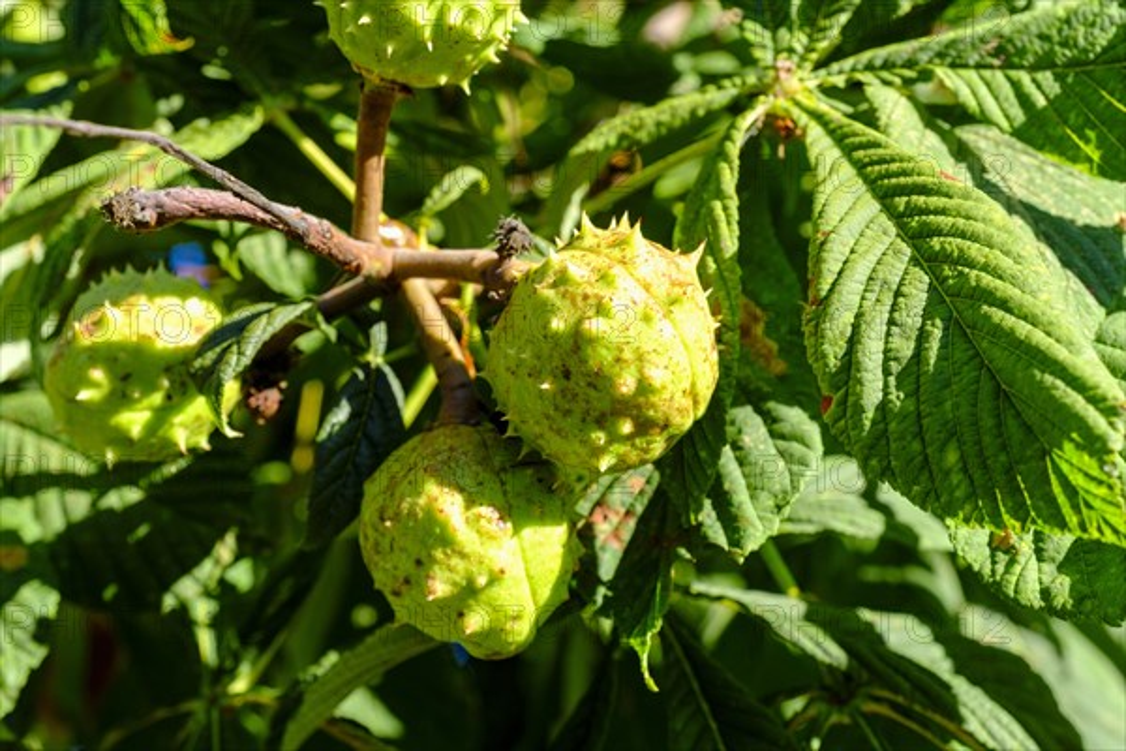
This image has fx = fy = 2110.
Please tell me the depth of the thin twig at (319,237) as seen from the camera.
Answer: 449 mm
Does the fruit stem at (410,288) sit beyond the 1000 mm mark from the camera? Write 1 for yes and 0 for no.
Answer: 0
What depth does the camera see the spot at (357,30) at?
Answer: 457 mm
